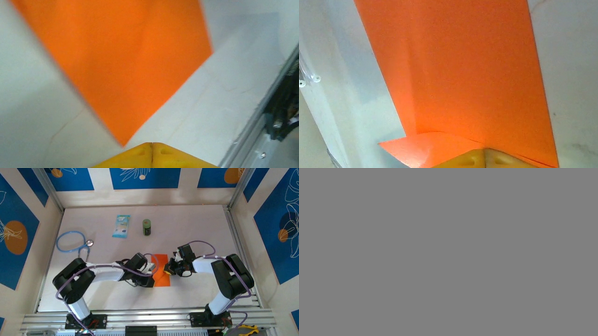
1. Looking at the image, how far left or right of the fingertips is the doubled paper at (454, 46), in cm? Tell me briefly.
Best guess: 1.1 centimeters left.
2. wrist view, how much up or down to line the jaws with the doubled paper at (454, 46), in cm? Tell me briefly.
4.4 centimeters up in the tool frame.
